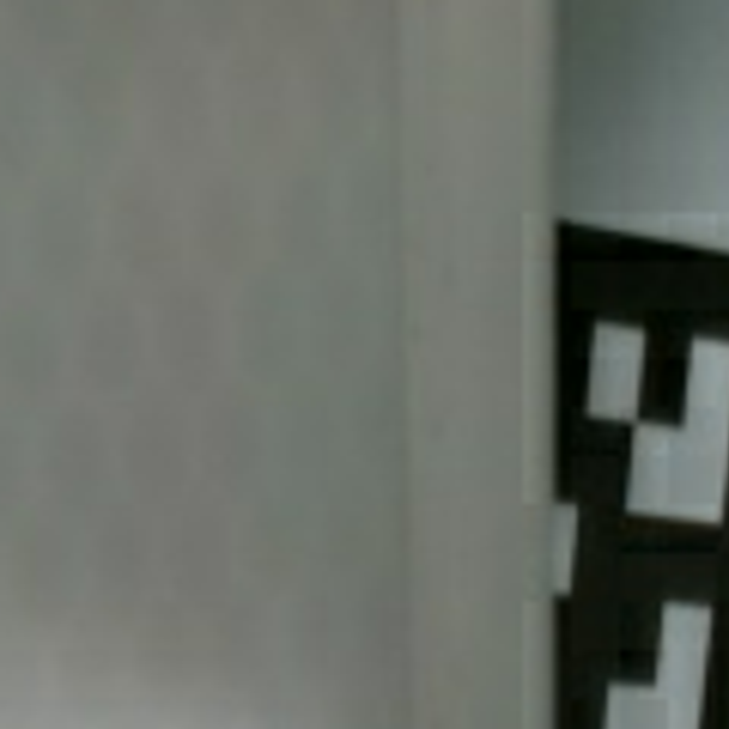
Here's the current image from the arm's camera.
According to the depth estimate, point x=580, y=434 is 108 millimetres from the camera.
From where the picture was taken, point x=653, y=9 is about 104 millimetres away.
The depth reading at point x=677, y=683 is 114 millimetres.
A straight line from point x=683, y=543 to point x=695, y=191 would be 24 millimetres long.
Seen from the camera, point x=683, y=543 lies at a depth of 112 millimetres.
